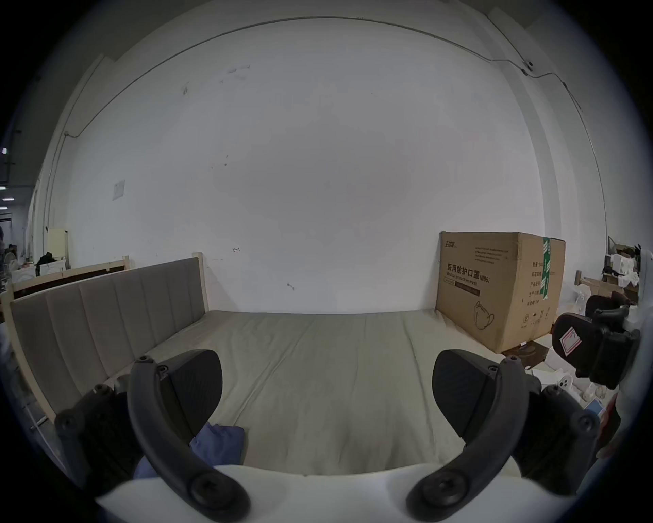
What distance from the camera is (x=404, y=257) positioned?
1.09 m

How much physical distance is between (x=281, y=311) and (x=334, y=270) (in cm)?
40.1

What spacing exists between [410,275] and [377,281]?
0.711 feet

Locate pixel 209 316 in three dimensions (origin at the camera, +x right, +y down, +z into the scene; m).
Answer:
(-0.712, 0.324, 1.006)

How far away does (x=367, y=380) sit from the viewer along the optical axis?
53.0 cm

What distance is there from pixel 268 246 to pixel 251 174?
447 mm

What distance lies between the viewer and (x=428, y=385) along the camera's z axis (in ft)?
1.52

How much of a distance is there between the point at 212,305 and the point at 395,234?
123.8 cm

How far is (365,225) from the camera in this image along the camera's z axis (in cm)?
106.5

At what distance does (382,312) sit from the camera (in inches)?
43.78

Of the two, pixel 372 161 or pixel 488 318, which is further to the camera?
pixel 372 161

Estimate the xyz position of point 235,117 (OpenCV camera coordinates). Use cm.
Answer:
(-60.9, -97.0, 96.3)

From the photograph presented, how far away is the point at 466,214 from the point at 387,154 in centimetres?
65.2

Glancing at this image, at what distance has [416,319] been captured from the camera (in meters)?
0.97

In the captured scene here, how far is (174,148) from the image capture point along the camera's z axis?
97.1 cm

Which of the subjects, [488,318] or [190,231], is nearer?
[488,318]

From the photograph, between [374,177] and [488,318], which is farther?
[374,177]

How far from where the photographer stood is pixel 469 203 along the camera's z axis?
103.4 cm

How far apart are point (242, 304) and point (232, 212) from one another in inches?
22.47

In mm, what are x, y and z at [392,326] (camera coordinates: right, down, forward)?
(332, 324, 909)

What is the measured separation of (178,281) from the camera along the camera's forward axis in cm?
82.2
